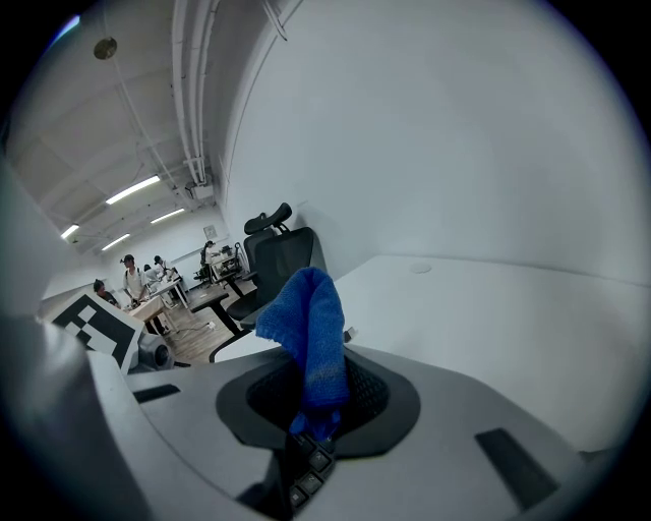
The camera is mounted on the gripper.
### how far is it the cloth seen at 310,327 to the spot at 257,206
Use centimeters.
164.6

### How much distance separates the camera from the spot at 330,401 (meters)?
0.067

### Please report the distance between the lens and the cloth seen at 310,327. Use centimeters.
9.5

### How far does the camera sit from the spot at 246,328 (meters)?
0.411

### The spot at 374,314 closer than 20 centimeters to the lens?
Nope

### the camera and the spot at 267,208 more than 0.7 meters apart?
Yep

